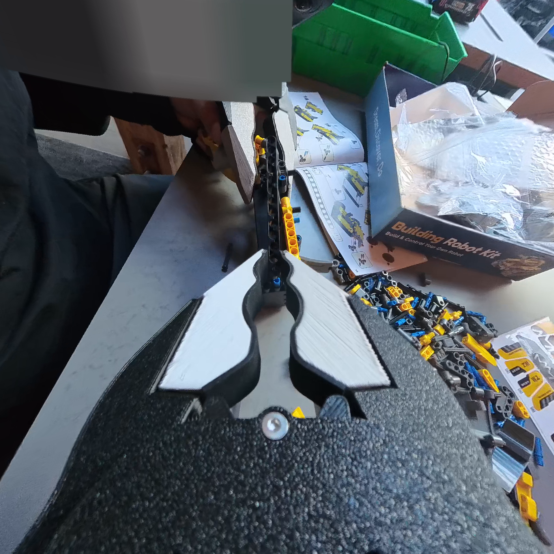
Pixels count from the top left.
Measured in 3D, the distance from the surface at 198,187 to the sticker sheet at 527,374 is 43.6 centimetres.
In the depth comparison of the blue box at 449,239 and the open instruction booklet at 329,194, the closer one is the blue box.
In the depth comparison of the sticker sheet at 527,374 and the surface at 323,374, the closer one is the surface at 323,374.
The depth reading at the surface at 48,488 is 14.9 centimetres.
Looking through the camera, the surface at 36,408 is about 21.0 centimetres away.
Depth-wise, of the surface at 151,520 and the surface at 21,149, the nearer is the surface at 151,520.
